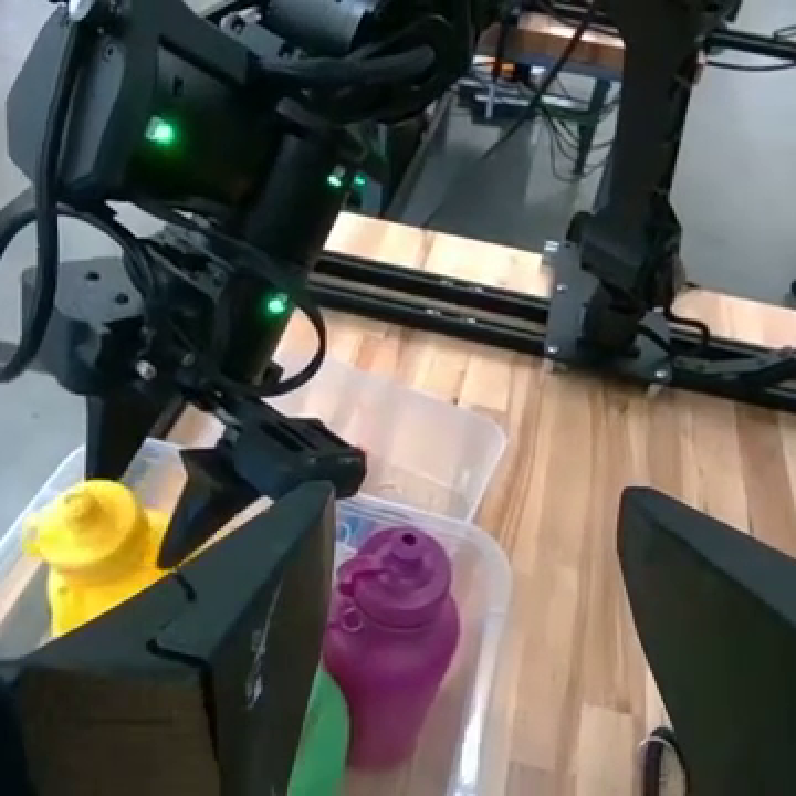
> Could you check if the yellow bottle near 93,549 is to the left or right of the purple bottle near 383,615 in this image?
left
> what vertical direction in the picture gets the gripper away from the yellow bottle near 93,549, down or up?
up
